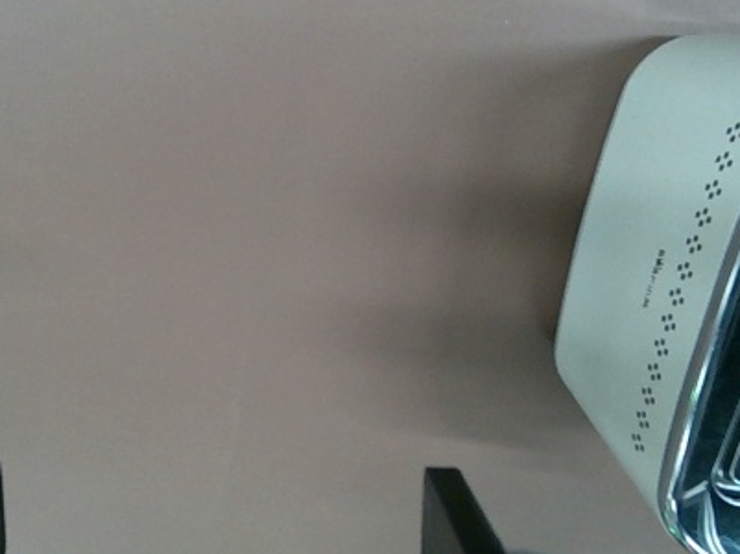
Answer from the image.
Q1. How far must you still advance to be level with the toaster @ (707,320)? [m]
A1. around 0.147 metres

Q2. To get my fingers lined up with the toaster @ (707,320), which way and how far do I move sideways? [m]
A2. right: 0.206 metres

